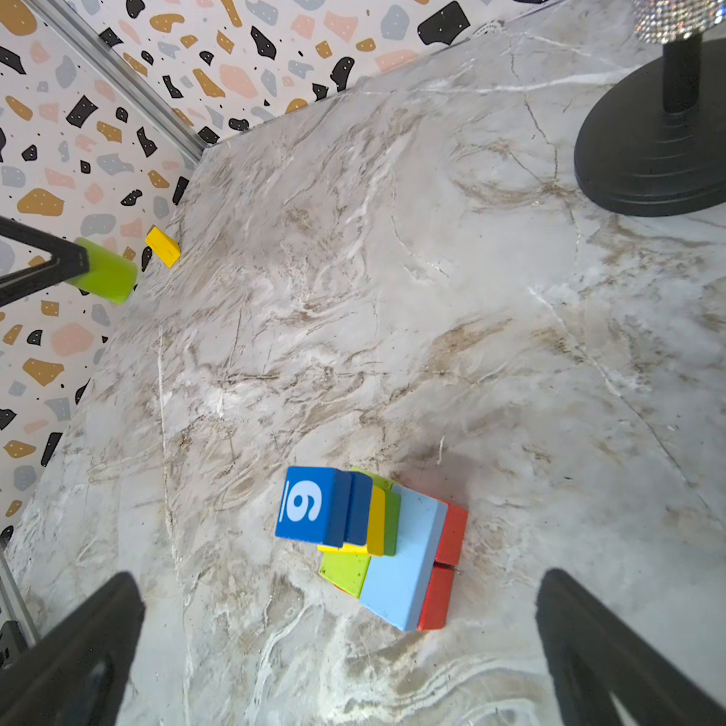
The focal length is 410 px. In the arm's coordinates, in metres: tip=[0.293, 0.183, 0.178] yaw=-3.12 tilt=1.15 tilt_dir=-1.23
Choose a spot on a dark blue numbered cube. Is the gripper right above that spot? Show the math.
Dark blue numbered cube: pixel (318, 487)
Going straight down, the gripper lands at: (520, 619)
Offset right in the picture ≈ -0.048 m
Offset up in the picture ≈ 0.045 m
Picture right, in the arm's axes = (cos(yaw), sin(yaw)) = (cos(-3.12), sin(-3.12)) = (-1.000, -0.022)
Picture up, in the arm's axes = (-sin(yaw), cos(yaw)) = (0.022, -1.000)
Move = offset right × picture right + offset up × picture up = -0.048 × (-1.000, -0.022) + 0.045 × (0.022, -1.000) = (0.049, -0.044) m
New position = tip + move = (0.293, 0.183) + (0.049, -0.044) = (0.342, 0.139) m
Length of the move = √(0.049² + (-0.044)²) = 0.066 m
Lined up (within 0.02 m)? 0.066 ≥ 0.02, so no
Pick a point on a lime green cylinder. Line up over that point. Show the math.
Lime green cylinder: pixel (112, 276)
Going straight down, the gripper lands at: (520, 619)
Offset right in the picture ≈ -0.172 m
Offset up in the picture ≈ 0.183 m
Picture right, in the arm's axes = (cos(yaw), sin(yaw)) = (cos(-3.12), sin(-3.12)) = (-1.000, -0.022)
Picture up, in the arm's axes = (-sin(yaw), cos(yaw)) = (0.022, -1.000)
Move = offset right × picture right + offset up × picture up = -0.172 × (-1.000, -0.022) + 0.183 × (0.022, -1.000) = (0.176, -0.179) m
New position = tip + move = (0.293, 0.183) + (0.176, -0.179) = (0.469, 0.004) m
Length of the move = √(0.176² + (-0.179)²) = 0.251 m
Lined up to begin with (within 0.02 m)? 0.251 ≥ 0.02, so no
